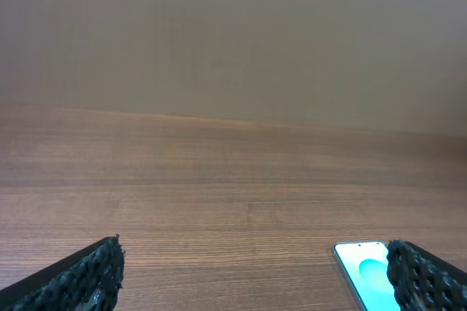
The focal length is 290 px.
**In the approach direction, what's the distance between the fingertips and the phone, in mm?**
166 millimetres.

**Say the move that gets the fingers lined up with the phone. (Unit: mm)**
113 millimetres to the right, 174 millimetres down.

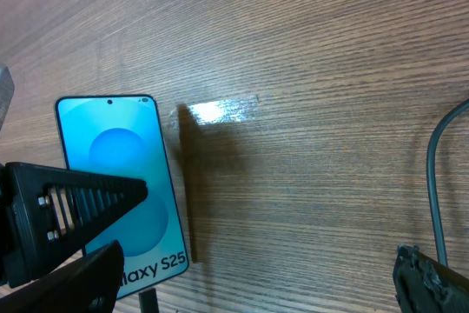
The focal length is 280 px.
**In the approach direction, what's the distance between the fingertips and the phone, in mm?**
116 millimetres.

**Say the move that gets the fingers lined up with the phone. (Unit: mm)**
107 millimetres to the left, 9 millimetres up.

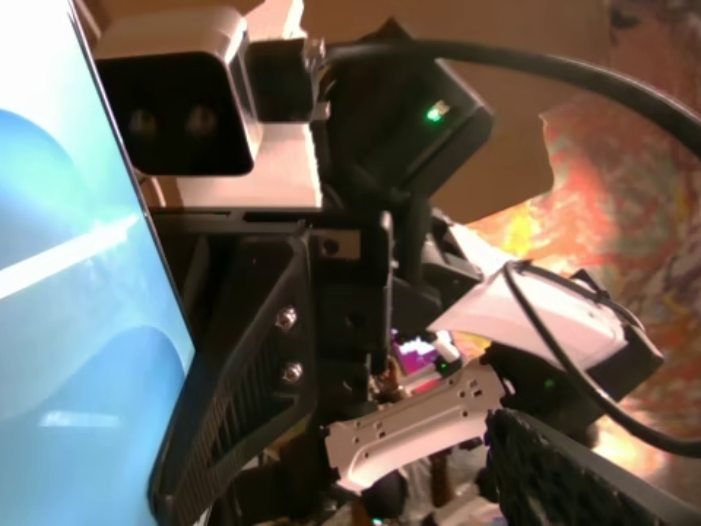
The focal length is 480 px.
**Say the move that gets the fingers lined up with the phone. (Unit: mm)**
39 millimetres to the left, 17 millimetres up.

